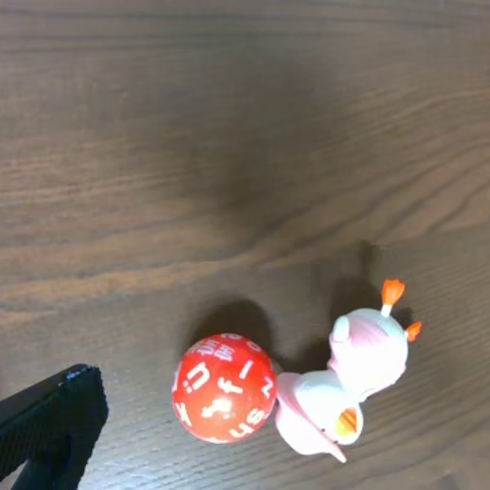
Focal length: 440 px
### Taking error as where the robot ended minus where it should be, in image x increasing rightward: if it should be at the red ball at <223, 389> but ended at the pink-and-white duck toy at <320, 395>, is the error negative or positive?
Positive

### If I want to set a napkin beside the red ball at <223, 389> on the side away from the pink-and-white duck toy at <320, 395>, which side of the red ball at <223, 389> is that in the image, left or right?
Left

